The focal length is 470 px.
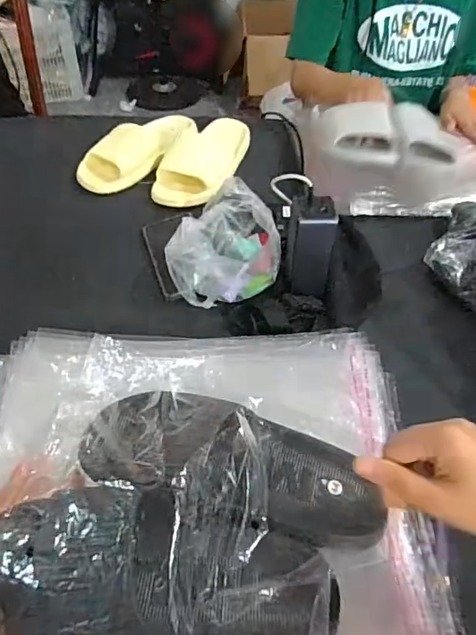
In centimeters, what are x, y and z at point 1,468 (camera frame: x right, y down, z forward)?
(-22.4, 14.3, 45.0)

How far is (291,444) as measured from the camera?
0.437 meters

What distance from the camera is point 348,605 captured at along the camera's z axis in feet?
1.203

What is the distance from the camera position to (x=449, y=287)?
626mm

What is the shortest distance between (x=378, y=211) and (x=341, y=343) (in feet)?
1.036

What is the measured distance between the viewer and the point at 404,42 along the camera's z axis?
39.77 inches

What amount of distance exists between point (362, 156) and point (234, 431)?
495 millimetres

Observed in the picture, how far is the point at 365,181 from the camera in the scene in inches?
28.55

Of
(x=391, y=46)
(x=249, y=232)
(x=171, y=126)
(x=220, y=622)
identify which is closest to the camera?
(x=220, y=622)

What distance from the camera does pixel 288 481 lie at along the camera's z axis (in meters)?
0.422

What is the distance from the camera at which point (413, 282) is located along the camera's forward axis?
65.6 cm

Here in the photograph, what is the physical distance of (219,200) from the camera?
0.660 m

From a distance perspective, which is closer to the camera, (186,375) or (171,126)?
(186,375)

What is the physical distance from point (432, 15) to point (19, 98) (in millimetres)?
1121

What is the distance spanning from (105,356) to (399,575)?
33.0 centimetres

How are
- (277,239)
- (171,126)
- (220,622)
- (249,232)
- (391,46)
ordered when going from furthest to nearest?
(391,46), (171,126), (249,232), (277,239), (220,622)

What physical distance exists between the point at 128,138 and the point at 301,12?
0.497m

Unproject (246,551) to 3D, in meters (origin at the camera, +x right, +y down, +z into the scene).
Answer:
(0.006, 0.175, 0.356)

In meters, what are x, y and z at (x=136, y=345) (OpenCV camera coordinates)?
(-0.107, 0.030, 0.502)

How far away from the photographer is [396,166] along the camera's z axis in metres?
0.718

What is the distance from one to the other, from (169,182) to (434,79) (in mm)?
697

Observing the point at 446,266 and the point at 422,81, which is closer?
the point at 446,266

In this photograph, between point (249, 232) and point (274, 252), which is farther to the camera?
point (249, 232)
